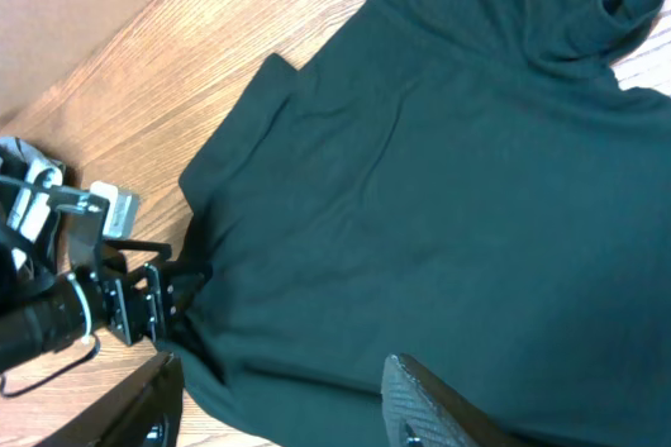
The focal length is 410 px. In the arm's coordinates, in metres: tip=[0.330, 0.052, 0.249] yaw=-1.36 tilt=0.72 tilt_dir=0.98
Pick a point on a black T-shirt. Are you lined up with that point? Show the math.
Black T-shirt: pixel (434, 181)
Going straight down, the gripper lands at: (458, 289)
Offset right in the picture ~ -0.016 m
Offset up in the picture ~ 0.086 m
Picture right, in the arm's axes = (cos(yaw), sin(yaw)) = (cos(-1.36), sin(-1.36)) = (0.209, -0.978)
Picture up, in the arm's axes = (-sin(yaw), cos(yaw)) = (0.978, 0.209)
Move = offset right * picture right + offset up * picture up = -0.016 * (0.209, -0.978) + 0.086 * (0.978, 0.209) = (0.081, 0.034) m
Goal = tip + move = (0.330, 0.052) + (0.081, 0.034) = (0.411, 0.086) m
Distance to move = sqrt(0.081**2 + 0.034**2) = 0.088 m
Lined up (within 0.02 m)? 0.088 >= 0.02, so no
